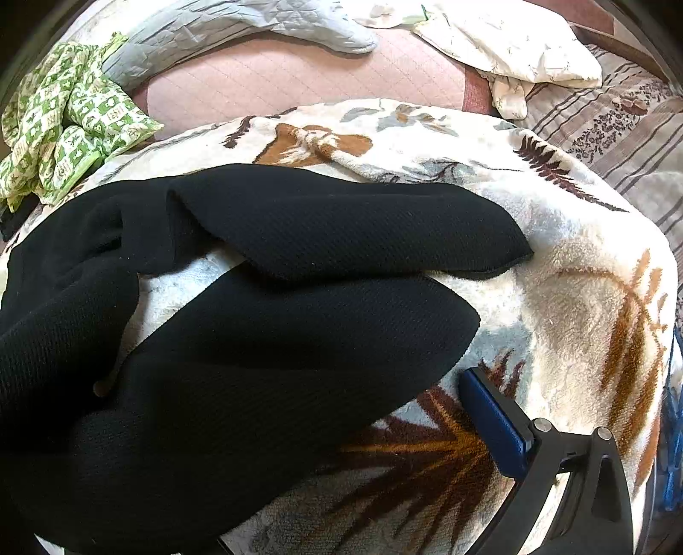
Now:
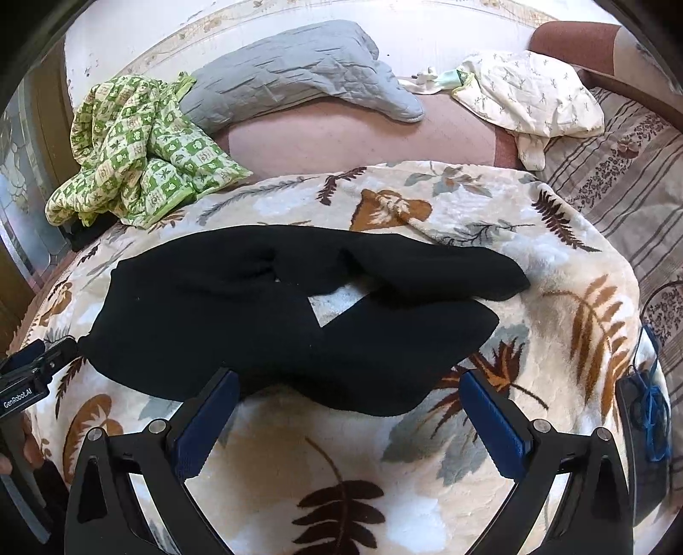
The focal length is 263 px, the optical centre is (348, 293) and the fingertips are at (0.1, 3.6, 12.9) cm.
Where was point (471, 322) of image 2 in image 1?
[424, 324]
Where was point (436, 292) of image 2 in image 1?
[344, 263]
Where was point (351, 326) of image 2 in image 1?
[184, 334]
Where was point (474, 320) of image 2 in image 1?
[430, 320]
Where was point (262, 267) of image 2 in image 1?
[108, 239]
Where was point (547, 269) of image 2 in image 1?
[567, 228]
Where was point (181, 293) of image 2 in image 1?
[37, 283]
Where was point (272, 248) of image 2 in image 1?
[119, 209]
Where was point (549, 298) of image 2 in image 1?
[571, 279]
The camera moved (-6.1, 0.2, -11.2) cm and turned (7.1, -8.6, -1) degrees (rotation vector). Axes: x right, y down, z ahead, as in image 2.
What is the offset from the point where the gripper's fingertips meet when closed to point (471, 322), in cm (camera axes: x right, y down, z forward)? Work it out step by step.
Same point in image 1: (424, 324)
Lens distortion: small
With the camera's turn undone = (424, 324) rotated by (-7.1, 8.6, 1) degrees = (471, 362)
Disparity in y = 362 − 322 = 40 px
Pixels from centre = 362 − 293 = 69 px
Depth = (focal length × move down − pixels from centre × move ahead) / disparity = (263 × 0.2 − 69 × (-11.2)) / 40 = (52.6 − (-772.8)) / 40 = 825.4 / 40 = 20.6 cm
Right of the camera ≈ 10.6 cm
Down from the camera ≈ 2.5 cm
Offset = (right, down, depth) − fingertips = (10.6, 2.5, 20.6) − (0.1, 3.6, 12.9) = (10.5, -1.1, 7.7) cm
Is that point where the fingertips would close? no
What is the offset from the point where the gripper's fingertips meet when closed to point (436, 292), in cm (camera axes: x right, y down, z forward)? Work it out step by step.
Same point in image 1: (344, 263)
Lens distortion: too large to triangulate
Depth ≈ 21.9 cm
Right of the camera ≈ 7.7 cm
Down from the camera ≈ -0.1 cm
Offset = (right, down, depth) − fingertips = (7.7, -0.1, 21.9) − (0.1, 3.6, 12.9) = (7.6, -3.7, 9.0) cm
Is that point where the fingertips would close? no
